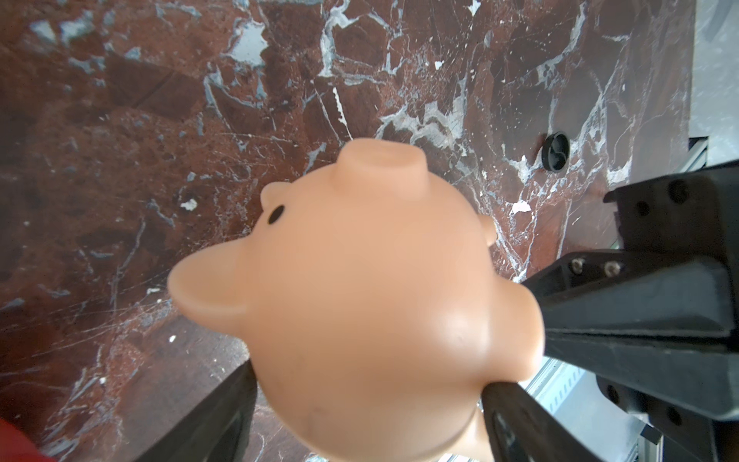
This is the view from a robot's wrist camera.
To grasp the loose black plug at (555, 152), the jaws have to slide right.
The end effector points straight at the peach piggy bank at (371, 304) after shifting 0.001m to the right and 0.043m up.
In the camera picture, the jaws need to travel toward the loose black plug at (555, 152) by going up.
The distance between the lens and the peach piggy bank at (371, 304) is 0.066m.
